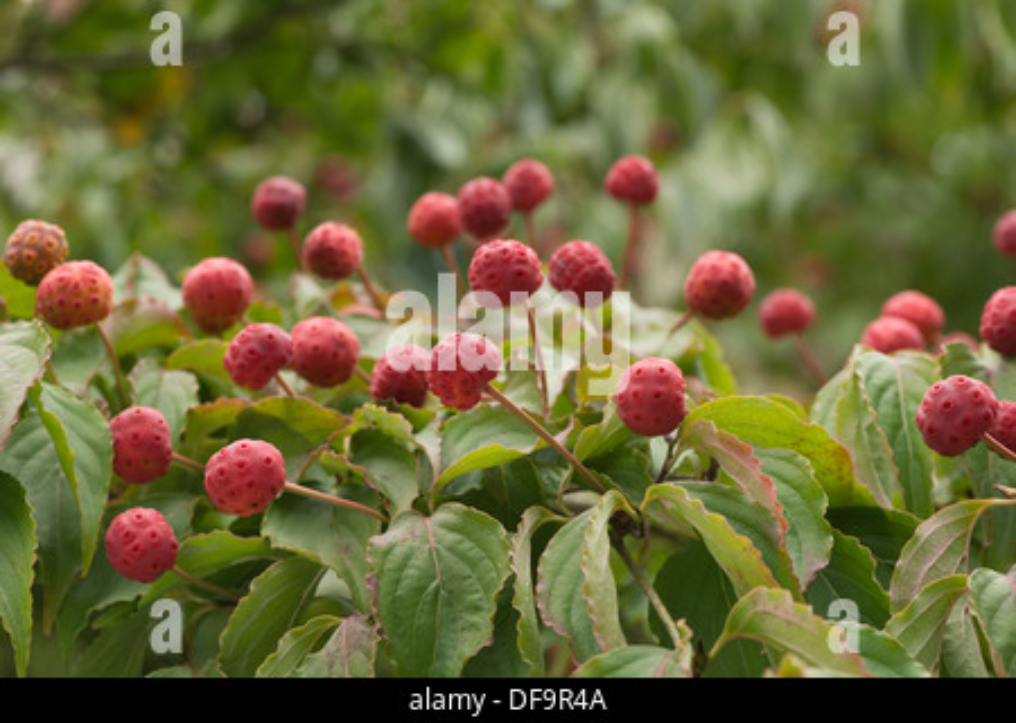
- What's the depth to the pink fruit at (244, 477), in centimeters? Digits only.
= 44.8
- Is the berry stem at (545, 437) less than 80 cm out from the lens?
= yep
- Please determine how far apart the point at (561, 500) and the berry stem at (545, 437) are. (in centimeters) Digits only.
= 2.8
